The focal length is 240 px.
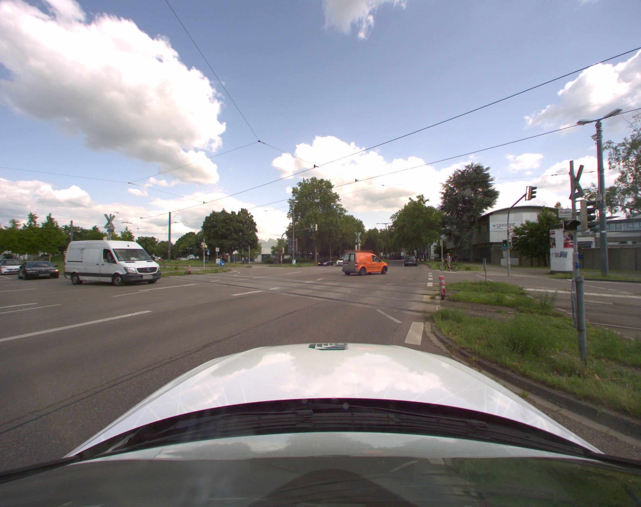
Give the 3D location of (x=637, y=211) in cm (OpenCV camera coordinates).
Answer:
(2713, -346, 2083)

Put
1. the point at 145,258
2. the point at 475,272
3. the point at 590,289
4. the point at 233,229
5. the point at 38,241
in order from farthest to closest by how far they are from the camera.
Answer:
the point at 233,229
the point at 38,241
the point at 475,272
the point at 145,258
the point at 590,289

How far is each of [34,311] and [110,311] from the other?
2.22m

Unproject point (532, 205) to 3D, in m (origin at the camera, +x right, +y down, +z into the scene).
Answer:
(33.94, -7.52, 39.24)

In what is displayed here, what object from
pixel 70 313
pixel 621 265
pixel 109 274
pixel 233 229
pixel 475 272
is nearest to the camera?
pixel 70 313

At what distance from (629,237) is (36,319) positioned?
2527 inches

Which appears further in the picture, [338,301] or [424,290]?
[424,290]

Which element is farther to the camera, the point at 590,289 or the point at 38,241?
the point at 38,241

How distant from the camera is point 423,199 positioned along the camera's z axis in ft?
144

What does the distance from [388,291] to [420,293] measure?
4.34 feet

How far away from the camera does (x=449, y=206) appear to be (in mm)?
43658

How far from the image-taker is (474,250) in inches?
2057

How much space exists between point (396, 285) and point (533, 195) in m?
11.2

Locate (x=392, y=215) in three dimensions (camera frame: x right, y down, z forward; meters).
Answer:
(19.49, -10.38, 69.12)

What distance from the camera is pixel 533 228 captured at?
29313 millimetres

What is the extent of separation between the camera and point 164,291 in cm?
1065

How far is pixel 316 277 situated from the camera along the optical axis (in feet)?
56.4

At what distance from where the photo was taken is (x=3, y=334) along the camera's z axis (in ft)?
15.7

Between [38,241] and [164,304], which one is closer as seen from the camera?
[164,304]

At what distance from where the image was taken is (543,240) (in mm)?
28664

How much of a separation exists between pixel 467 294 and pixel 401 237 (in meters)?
58.9

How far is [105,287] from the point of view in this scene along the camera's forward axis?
40.3ft

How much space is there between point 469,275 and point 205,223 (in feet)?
169
